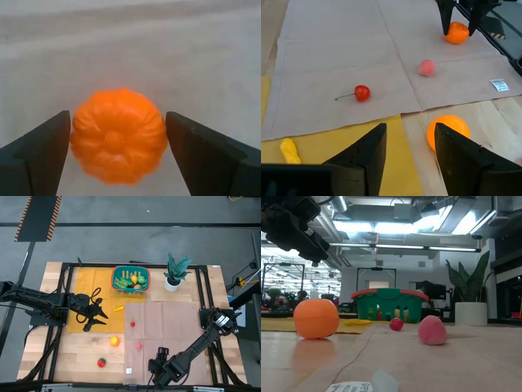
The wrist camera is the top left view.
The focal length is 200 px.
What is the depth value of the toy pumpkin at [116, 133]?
3.8 inches
